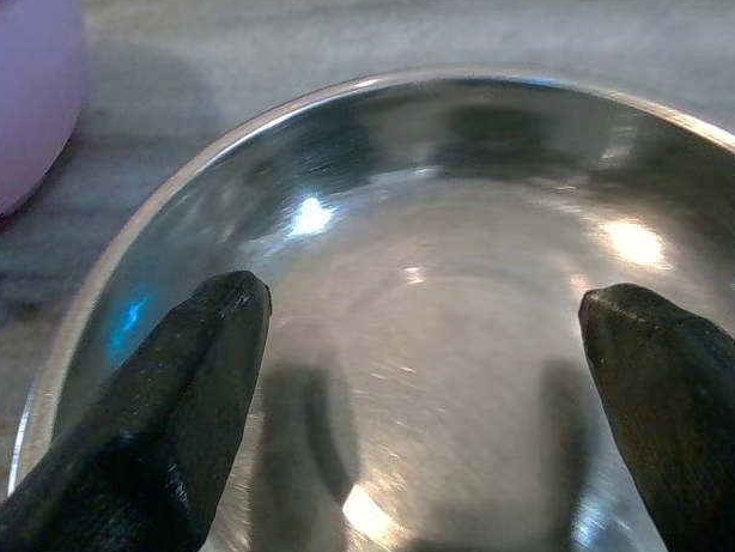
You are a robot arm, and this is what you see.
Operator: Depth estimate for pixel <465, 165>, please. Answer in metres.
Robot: 0.139m
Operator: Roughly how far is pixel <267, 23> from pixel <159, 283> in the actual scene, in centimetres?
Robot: 13.2cm
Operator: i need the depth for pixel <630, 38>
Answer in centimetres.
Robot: 17.3cm
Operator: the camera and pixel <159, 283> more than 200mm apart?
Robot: Nope
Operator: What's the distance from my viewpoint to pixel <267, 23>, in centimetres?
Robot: 19.6cm
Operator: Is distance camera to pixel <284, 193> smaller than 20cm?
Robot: Yep
